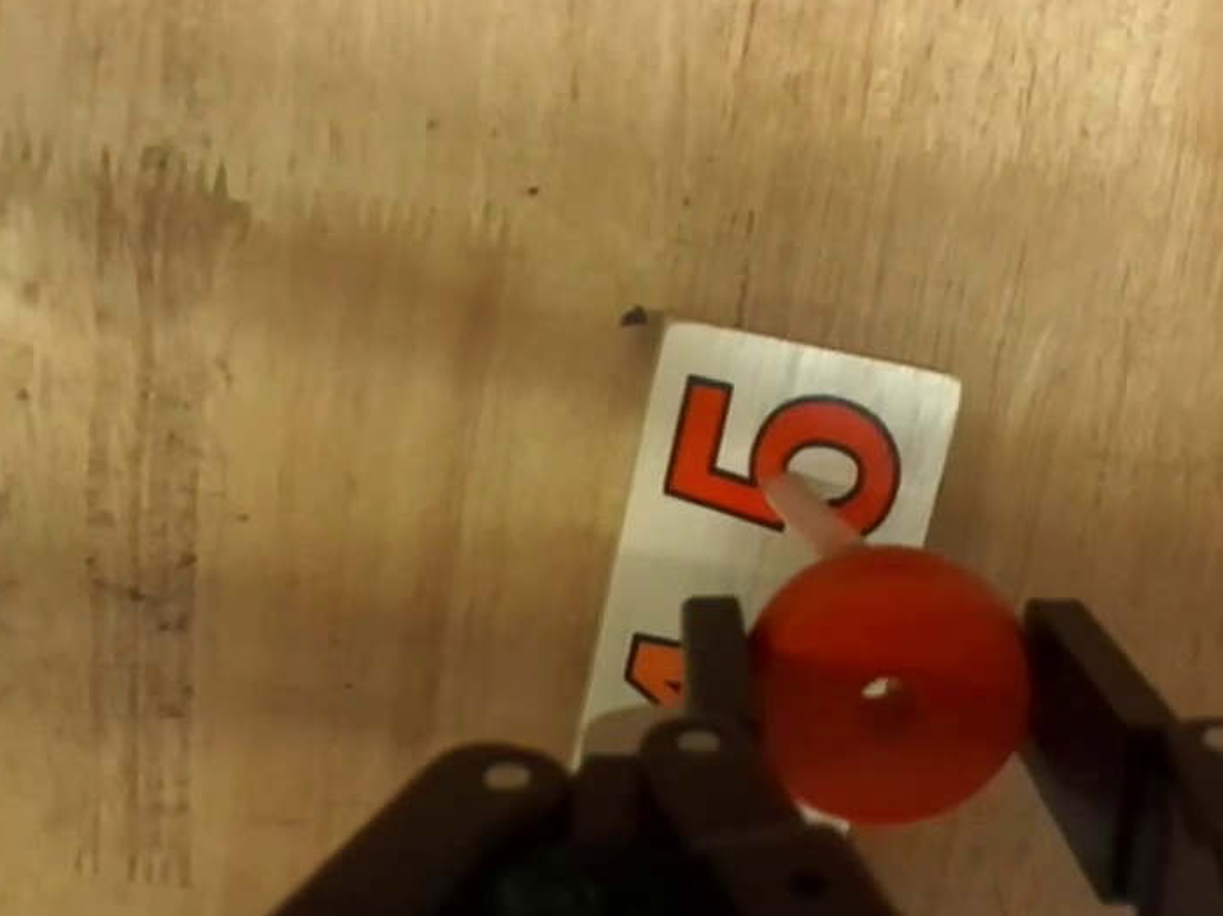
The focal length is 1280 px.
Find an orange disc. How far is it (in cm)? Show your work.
Position in the image: (887, 645)
Endpoints: (872, 547), (912, 821)
Span in the image = √((912 - 872)² + (821 - 547)²) = 277 px
Actual span ≈ 3.5 cm
Depth = focal length × actual span / span in the image = 1280 × 3.5 / 277 = 16.2 cm
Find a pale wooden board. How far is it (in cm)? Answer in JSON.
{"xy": [699, 545], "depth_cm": 23.5}
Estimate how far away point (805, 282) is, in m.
0.229
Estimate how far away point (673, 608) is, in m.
0.237
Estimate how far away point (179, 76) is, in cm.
21.4
